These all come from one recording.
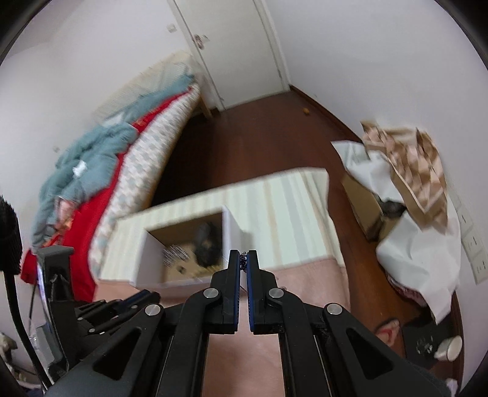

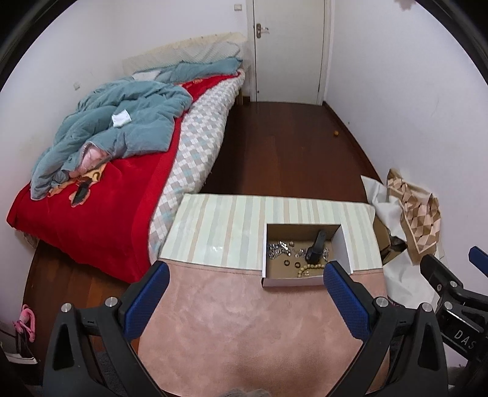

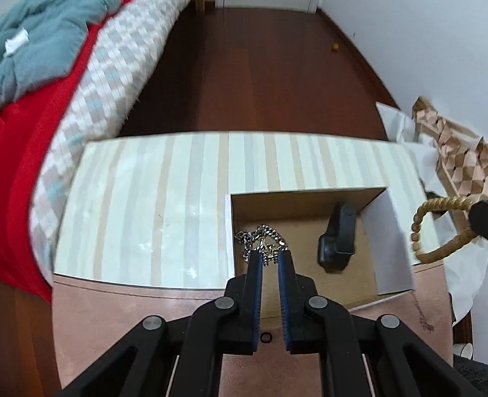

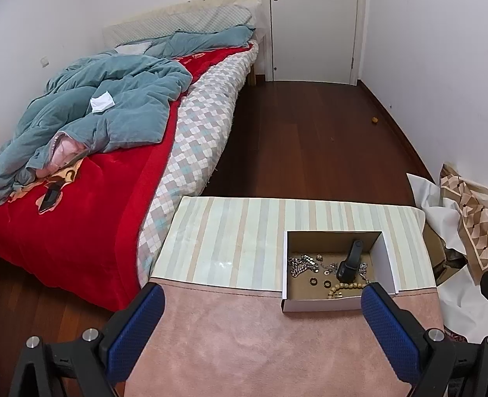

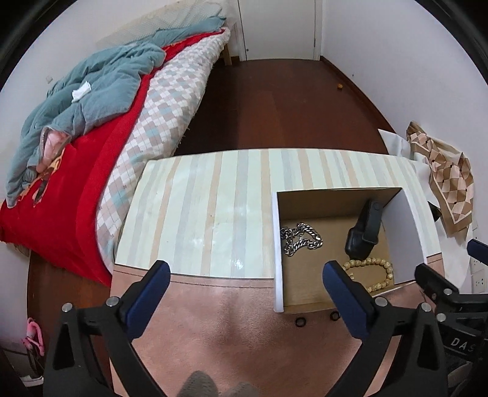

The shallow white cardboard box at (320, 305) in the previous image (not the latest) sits 32.2 cm from the camera.
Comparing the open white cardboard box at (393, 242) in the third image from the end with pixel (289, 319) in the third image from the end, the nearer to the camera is pixel (289, 319) in the third image from the end.
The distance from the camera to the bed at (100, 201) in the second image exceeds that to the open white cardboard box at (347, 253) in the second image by 12.8 cm.
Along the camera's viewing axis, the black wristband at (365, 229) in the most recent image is 18.6 cm out.
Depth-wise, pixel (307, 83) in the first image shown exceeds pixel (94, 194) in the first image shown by 78.1 cm.
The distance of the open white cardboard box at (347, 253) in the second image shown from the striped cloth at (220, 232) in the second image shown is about 30.6 cm.
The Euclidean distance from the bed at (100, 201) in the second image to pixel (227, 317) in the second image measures 50.8 cm.
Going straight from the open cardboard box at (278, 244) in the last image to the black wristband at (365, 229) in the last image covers 11.2 cm.
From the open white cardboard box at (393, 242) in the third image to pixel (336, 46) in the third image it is 159.3 cm.
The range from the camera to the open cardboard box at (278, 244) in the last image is 16.7 cm.
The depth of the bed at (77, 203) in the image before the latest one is 50.8 cm.
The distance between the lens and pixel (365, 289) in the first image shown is 54.6 cm.
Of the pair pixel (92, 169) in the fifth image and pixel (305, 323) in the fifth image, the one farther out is pixel (92, 169) in the fifth image.
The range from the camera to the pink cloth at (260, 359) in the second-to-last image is 31.2 cm.
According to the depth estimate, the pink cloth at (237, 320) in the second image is 33.2 cm from the camera.
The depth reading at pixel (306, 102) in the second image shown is 206.4 cm.
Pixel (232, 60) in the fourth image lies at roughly 128.3 cm from the camera.
